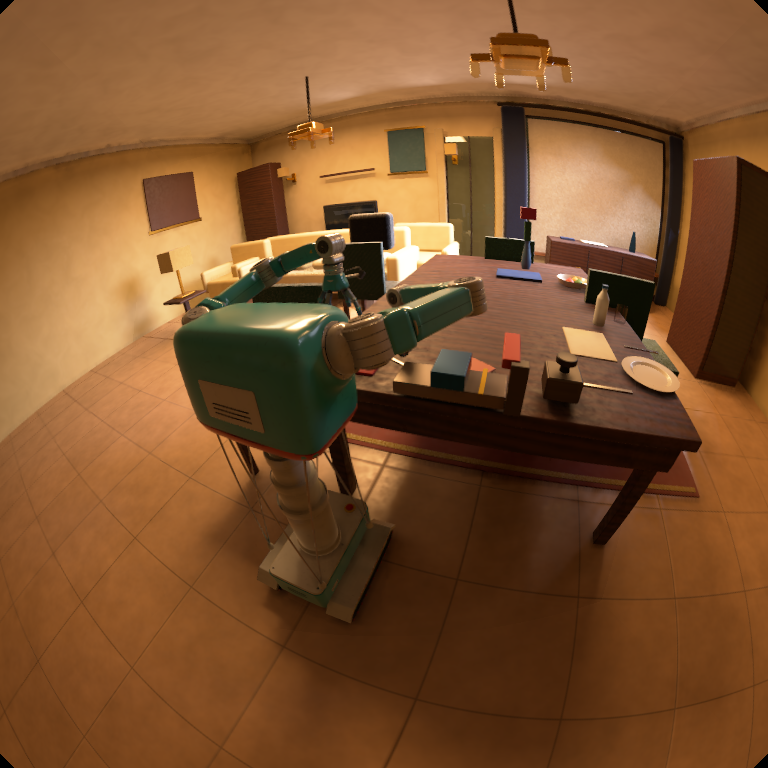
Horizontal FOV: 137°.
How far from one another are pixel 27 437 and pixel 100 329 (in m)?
2.012

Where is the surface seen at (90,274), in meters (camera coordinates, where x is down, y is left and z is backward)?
(-1.588, 4.257, -3.080)

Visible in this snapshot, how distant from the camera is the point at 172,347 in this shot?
3.592 metres

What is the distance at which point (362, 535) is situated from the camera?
49.15 inches

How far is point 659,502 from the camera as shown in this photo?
4.107ft

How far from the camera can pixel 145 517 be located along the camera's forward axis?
1.430m

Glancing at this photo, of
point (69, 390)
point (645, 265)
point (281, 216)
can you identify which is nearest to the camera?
point (69, 390)

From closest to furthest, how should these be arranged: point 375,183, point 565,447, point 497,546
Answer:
1. point 565,447
2. point 497,546
3. point 375,183

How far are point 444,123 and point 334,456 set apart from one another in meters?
5.450

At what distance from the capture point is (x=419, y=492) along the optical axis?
5.221ft

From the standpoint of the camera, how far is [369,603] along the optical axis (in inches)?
43.33

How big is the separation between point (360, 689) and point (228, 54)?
4.574m

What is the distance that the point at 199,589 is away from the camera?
1.108 meters

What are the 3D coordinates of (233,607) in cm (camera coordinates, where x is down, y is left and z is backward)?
(97.4, 65.6, -105.5)

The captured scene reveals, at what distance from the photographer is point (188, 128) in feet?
10.869

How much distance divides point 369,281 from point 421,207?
3231 millimetres

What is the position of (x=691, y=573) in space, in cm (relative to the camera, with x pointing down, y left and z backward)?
(93.0, -151.0, -84.9)

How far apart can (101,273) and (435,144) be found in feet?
18.309

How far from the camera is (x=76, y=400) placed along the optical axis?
8.698ft

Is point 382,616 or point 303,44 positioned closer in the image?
point 382,616

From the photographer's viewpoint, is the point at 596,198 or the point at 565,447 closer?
the point at 565,447

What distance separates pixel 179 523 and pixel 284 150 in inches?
264.78

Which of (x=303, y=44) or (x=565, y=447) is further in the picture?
(x=303, y=44)
